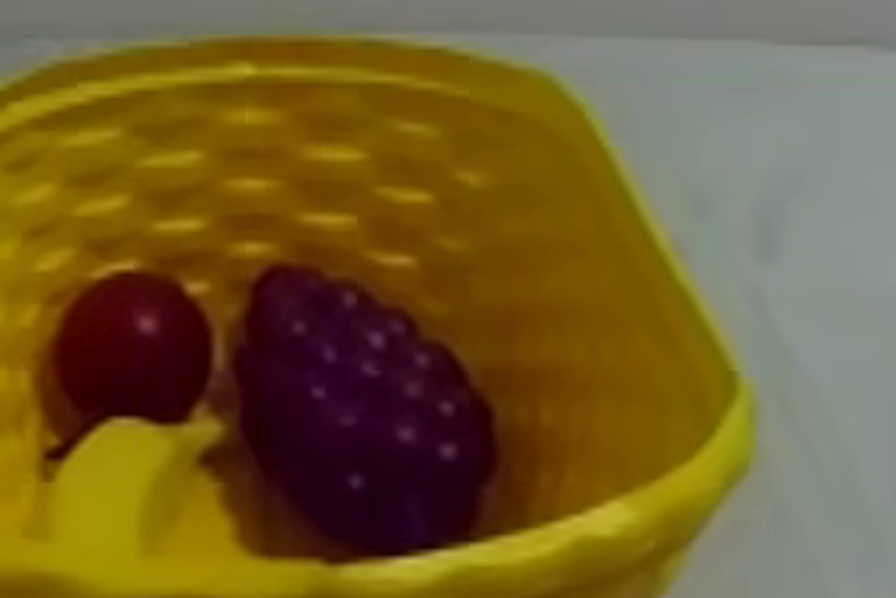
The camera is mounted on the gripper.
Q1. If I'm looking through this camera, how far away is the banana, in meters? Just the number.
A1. 0.370

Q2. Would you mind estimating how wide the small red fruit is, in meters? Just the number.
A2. 0.048

